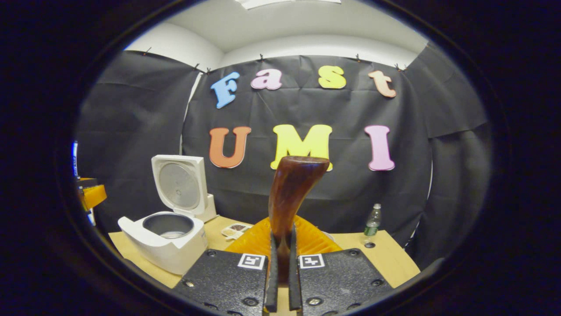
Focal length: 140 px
<question>From where this photo was taken, how far away is pixel (325, 210)? A rough figure will do.</question>
<answer>70 cm</answer>
<question>From where this photo was taken, how far away is pixel (269, 59)? A rough figure will do.</question>
<answer>83 cm</answer>
<question>From where this photo was taken, how far away is pixel (283, 80)? A rough figure will do.</question>
<answer>82 cm</answer>
